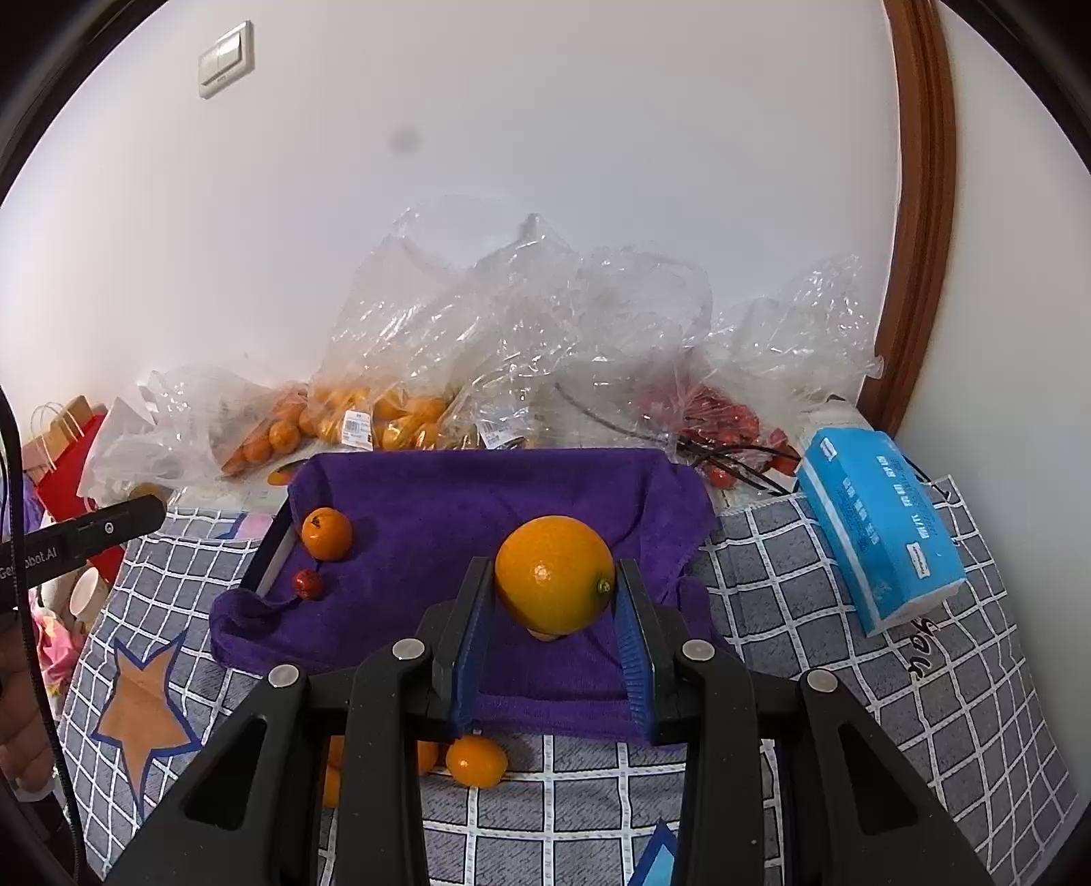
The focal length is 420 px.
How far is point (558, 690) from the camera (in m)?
0.22
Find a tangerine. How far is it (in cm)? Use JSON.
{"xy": [326, 533], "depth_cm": 28.8}
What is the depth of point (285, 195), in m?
0.33
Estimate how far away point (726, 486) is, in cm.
33.4
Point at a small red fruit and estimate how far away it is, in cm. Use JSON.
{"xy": [309, 585], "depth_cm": 26.8}
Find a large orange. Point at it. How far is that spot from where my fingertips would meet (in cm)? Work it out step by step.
Where the fingertips would meet: pixel (557, 579), depth ≈ 12.9 cm
Large orange: pixel (554, 583), depth ≈ 10.1 cm
Forward = object depth - fingertip depth = 10.1 - 12.9 = -2.8 cm
Right of the fingertips ≈ -0.1 cm
Down from the fingertips ≈ -0.7 cm
Distance = √(forward² + right² + down²) = √((-2.8)² + (-0.1)² + (-0.7)²) = 2.9 cm
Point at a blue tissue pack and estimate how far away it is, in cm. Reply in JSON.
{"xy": [881, 524], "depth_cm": 21.4}
